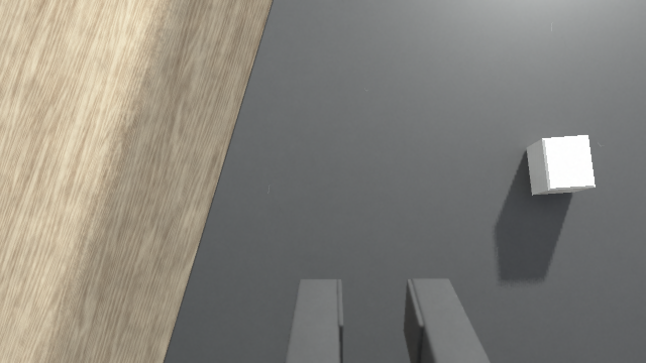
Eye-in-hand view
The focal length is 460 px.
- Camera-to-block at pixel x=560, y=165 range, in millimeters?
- Roughly 321 mm from the viewpoint.
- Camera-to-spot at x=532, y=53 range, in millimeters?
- Roughly 369 mm from the viewpoint.
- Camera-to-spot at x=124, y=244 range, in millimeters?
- Roughly 1297 mm from the viewpoint.
